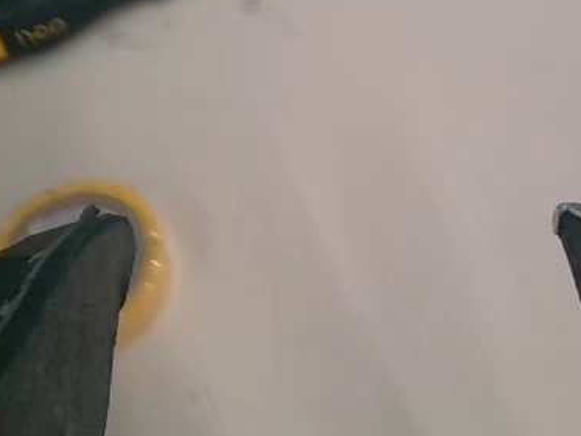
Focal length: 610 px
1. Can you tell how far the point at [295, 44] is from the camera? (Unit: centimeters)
Somewhere near 23.0 cm.
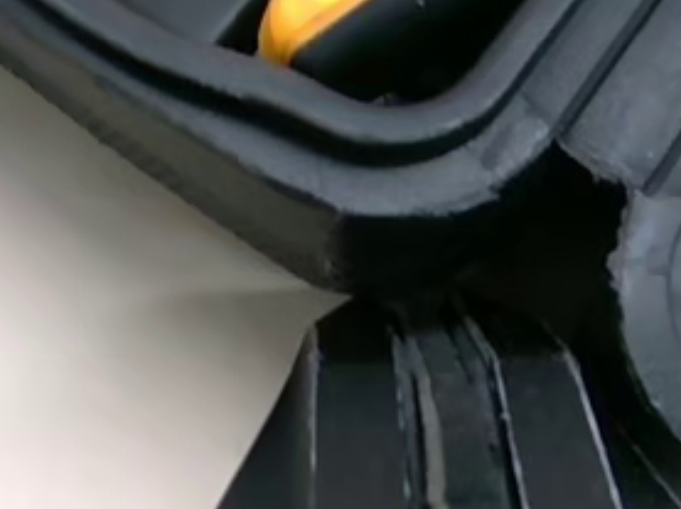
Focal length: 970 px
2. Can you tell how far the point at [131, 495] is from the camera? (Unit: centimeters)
Somewhere near 9.6 cm.
